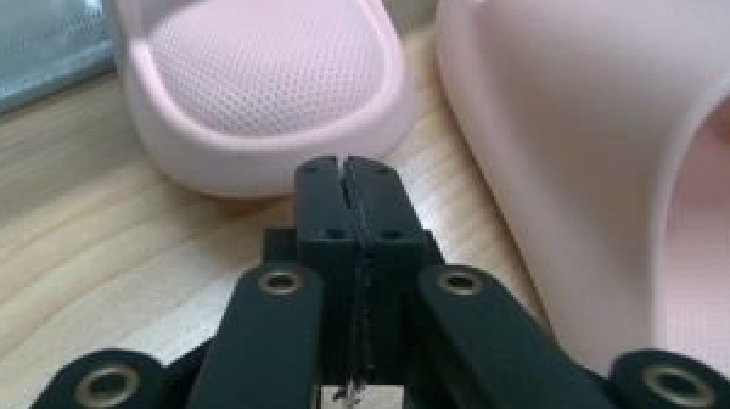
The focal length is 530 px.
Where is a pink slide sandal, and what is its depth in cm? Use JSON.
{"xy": [261, 62], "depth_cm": 14.6}
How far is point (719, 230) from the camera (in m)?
0.158
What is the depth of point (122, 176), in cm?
18.3
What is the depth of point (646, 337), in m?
0.131
